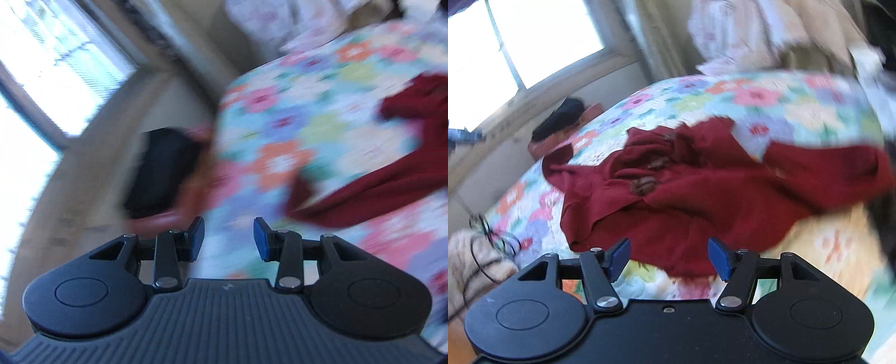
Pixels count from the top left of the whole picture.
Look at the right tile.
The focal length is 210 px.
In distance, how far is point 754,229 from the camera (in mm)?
220

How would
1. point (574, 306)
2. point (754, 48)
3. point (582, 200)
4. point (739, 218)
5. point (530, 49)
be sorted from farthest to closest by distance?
point (530, 49), point (754, 48), point (582, 200), point (739, 218), point (574, 306)

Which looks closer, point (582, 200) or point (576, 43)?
point (582, 200)

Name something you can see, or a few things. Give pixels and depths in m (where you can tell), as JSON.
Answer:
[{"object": "quilt", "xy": [770, 101], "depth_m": 0.466}, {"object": "thin black cable", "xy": [472, 253]}, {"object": "red garment", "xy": [700, 190], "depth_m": 0.261}]

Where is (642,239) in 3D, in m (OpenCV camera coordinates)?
(-0.035, 0.061, 0.282)

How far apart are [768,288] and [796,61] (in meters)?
1.085

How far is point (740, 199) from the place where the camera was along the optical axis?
9.55 inches

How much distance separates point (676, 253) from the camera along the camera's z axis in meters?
0.252

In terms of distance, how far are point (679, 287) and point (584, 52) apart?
5.141 ft

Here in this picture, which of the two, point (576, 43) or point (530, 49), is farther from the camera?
point (576, 43)

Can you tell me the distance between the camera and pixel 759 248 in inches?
8.31

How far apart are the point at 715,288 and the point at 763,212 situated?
0.103 m

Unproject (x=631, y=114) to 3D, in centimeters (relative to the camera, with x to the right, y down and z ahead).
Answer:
(-14.5, -31.0, 75.2)

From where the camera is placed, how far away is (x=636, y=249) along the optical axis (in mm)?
273

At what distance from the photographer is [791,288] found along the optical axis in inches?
2.25

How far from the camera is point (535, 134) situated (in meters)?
0.796

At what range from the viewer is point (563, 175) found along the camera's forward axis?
1.743ft

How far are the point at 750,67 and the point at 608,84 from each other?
96.0cm
